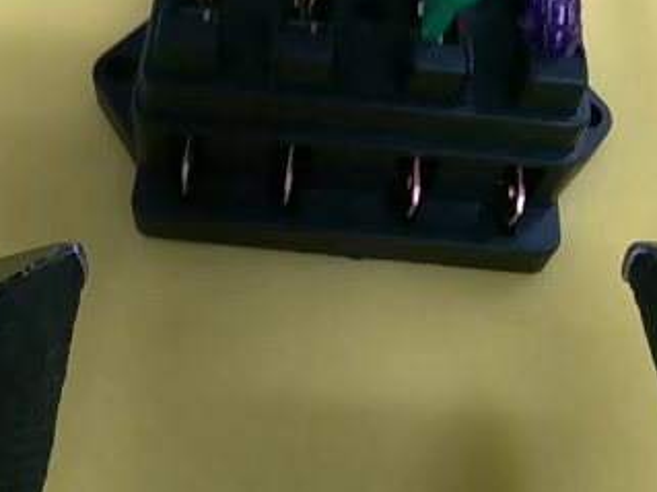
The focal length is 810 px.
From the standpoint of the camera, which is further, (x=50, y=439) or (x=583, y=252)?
(x=583, y=252)

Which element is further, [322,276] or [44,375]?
[322,276]

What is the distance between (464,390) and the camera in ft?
0.373

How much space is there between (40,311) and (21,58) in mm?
64

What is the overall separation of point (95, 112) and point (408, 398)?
6.7 centimetres

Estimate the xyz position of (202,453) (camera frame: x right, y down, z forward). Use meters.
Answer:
(-0.017, 0.027, 0.107)

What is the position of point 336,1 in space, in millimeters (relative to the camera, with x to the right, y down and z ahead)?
(1, -34, 110)

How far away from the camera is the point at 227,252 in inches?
4.80

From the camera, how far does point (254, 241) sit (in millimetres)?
120

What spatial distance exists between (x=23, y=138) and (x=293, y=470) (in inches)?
2.62

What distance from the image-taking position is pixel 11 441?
0.248 ft

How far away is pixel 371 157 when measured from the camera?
111mm

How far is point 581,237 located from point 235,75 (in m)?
0.059

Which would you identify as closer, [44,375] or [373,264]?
[44,375]

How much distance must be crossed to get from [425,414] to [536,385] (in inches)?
0.63

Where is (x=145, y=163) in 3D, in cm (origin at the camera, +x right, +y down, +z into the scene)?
(-2.7, -1.2, 11.5)

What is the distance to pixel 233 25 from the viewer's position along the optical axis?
108 mm

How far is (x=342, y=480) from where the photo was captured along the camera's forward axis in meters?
0.107

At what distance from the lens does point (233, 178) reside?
0.117 metres

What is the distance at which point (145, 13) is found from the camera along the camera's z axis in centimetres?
13.8
